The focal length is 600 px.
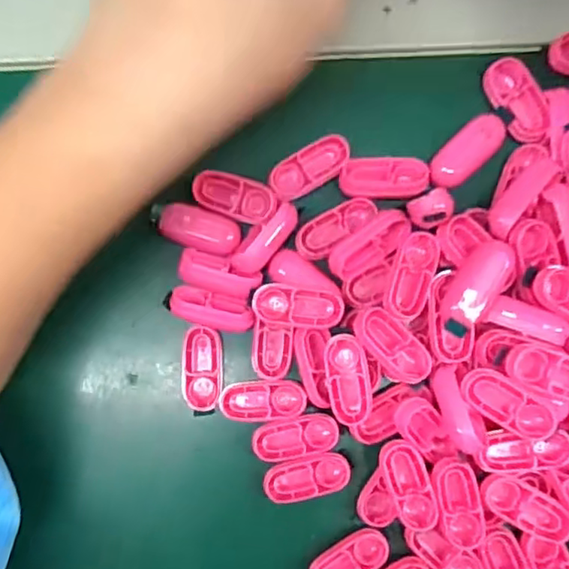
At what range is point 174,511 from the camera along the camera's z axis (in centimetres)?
30.3

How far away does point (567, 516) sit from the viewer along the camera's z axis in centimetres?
22.5

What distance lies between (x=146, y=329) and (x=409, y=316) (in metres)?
0.145

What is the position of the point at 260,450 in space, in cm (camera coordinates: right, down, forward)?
(-1.1, 6.8, 23.5)

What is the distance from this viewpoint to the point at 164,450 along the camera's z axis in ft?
1.018

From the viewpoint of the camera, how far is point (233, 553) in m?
0.306

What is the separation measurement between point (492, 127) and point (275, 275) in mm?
102

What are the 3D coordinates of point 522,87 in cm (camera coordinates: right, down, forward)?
(9.1, -7.5, 25.4)

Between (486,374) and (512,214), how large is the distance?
2.34 inches

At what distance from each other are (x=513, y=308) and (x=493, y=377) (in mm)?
28

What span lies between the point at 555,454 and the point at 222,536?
6.70 inches

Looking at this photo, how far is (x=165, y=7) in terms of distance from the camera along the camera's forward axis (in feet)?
0.550

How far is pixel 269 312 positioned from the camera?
232 millimetres

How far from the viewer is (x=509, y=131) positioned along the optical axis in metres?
0.255

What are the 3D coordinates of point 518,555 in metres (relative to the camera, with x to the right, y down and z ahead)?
(0.090, 0.107, 0.235)

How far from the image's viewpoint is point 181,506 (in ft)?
1.001

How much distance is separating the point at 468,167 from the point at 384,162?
33mm

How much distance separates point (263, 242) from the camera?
0.242 metres
